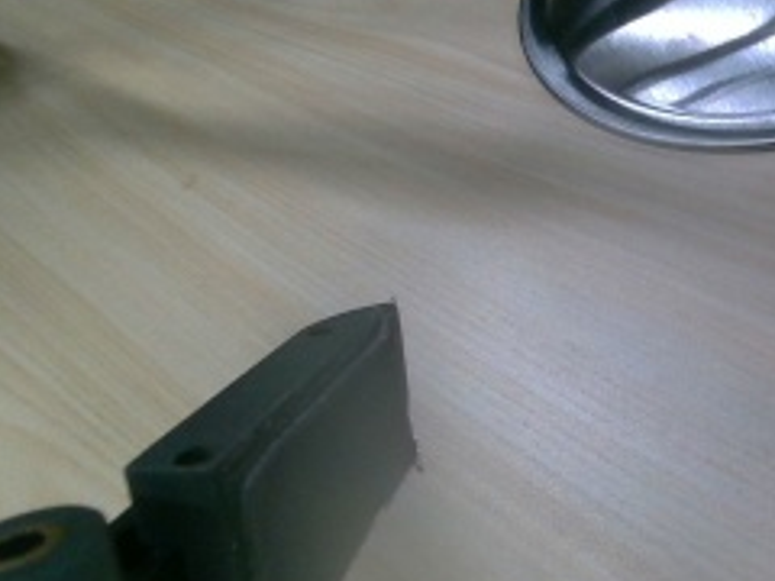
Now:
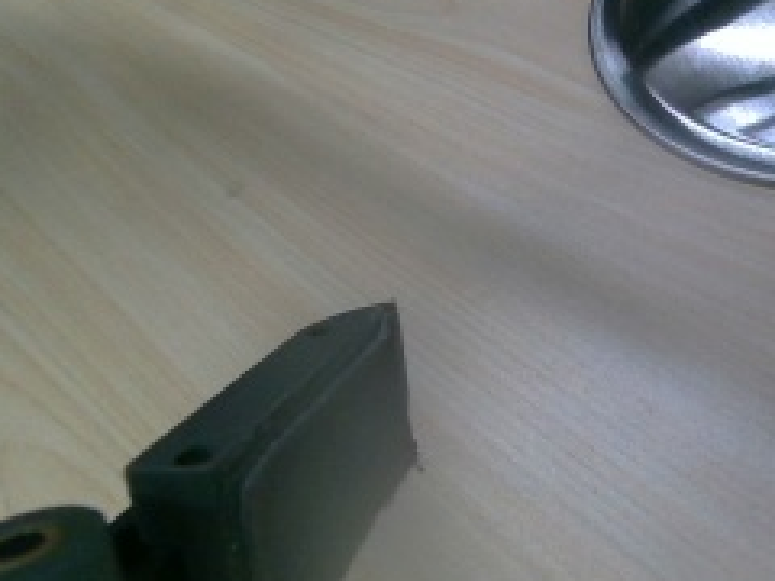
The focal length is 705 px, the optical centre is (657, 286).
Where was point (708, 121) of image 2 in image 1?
[634, 97]
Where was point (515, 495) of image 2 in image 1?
[453, 434]
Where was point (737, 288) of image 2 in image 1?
[655, 241]
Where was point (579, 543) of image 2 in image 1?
[512, 471]
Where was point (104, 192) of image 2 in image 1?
[63, 191]
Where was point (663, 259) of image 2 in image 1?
[588, 220]
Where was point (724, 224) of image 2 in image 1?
[644, 186]
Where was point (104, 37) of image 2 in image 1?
[58, 49]
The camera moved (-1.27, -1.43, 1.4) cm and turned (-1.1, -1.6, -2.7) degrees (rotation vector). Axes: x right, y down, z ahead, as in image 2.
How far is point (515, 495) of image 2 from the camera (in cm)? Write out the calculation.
Match in image 1: (453, 434)
Lens distortion: small
Without the rotation = (453, 434) rotated by (1.1, 1.6, 2.7) degrees = (469, 410)
Parallax in y = 410 − 495 = -85 px
Pixels from centre = 410 − 286 = 124 px
Depth = (focal length × move down − pixels from centre × move ahead) / parallax = (705 × (-1.43) − 124 × 1.4) / (-85) = (-1008.15 − 173.6) / (-85) = -1181.75 / (-85) = 13.9 cm
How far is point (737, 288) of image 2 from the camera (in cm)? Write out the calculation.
Match in image 1: (655, 241)
Lens distortion: small
Without the rotation = (655, 241) rotated by (1.1, 1.6, 2.7) degrees = (677, 228)
Parallax in x = 677 − 737 = -60 px
Pixels from centre = 677 − 657 = 20 px
Depth = (focal length × move right − pixels from centre × move ahead) / parallax = (705 × (-1.27) − 20 × 1.4) / (-60) = (-895.35 − 28) / (-60) = -923.35 / (-60) = 15.4 cm
